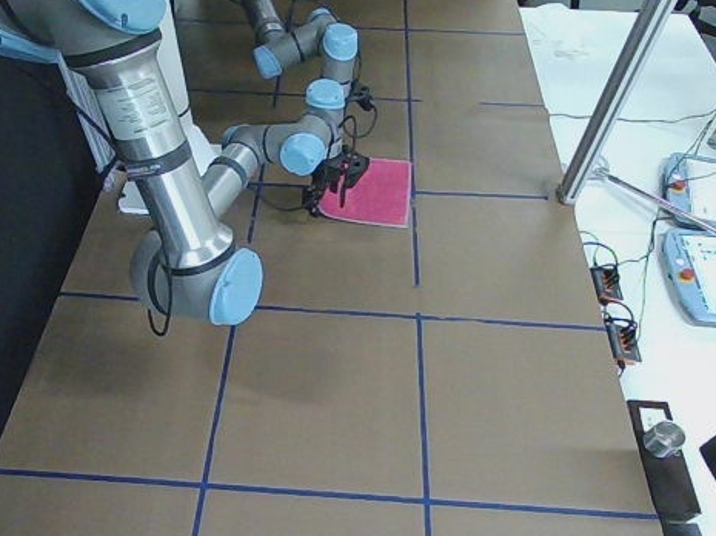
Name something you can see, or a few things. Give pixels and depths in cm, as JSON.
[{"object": "small metal cylinder weight", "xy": [667, 438], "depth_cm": 108.7}, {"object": "black metal plate", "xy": [670, 481], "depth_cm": 106.4}]
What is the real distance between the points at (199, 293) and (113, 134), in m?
0.242
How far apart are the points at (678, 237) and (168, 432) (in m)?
1.360
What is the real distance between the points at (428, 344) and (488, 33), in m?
1.306
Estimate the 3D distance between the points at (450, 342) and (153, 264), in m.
0.642
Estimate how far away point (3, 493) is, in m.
1.010
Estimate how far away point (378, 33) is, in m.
1.914
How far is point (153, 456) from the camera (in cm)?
105.4
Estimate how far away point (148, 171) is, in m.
0.720
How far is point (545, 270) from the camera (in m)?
1.308
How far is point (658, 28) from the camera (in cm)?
105.8
